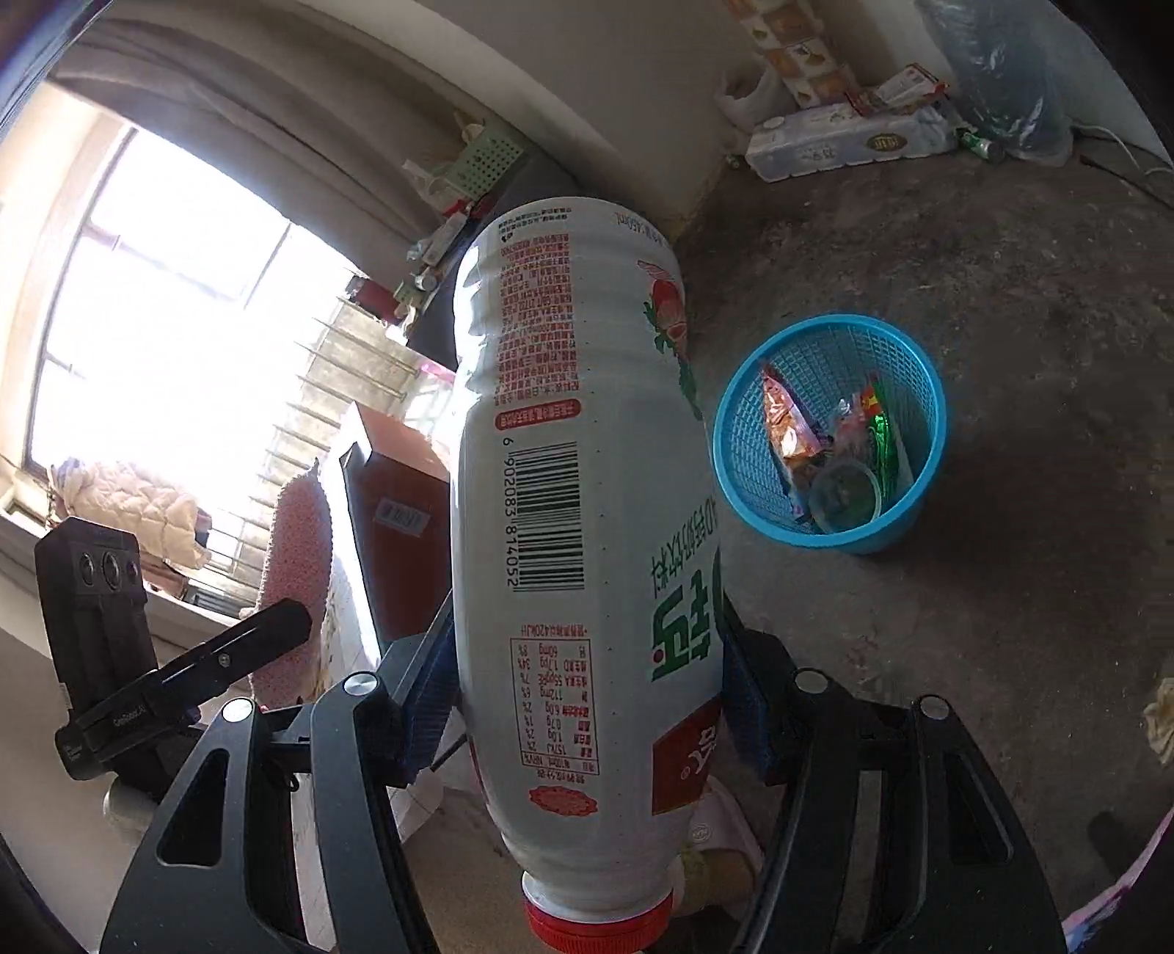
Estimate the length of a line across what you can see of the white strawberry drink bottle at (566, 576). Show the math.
Actual size: about 5.3 cm
Opposite edges: (454, 581), (719, 571)
Apparent size = sqrt((719 - 454)^2 + (581 - 571)^2) = 265 px
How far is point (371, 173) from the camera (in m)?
0.924
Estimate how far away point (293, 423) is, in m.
2.009
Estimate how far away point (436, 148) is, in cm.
93.3
